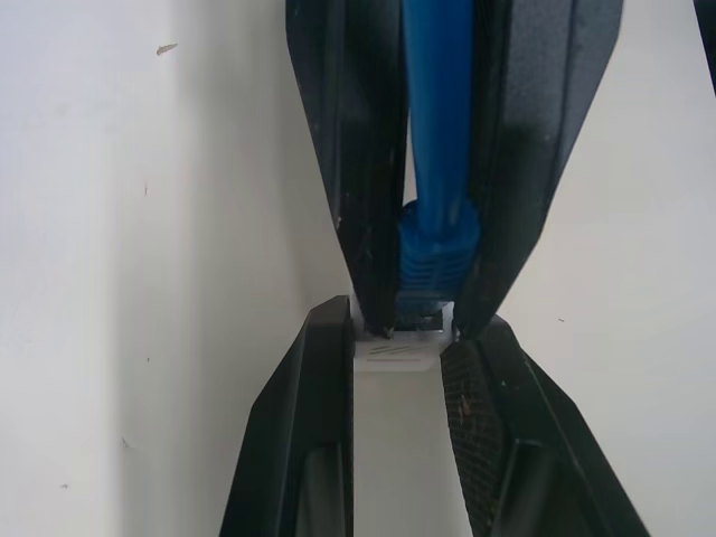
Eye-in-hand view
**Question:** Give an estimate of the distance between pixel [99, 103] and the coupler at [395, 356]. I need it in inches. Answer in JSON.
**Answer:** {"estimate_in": 4.4}

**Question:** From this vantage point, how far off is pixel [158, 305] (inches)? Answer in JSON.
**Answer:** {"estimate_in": 4.5}

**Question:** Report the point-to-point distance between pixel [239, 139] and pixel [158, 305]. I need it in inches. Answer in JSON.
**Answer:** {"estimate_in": 2.1}

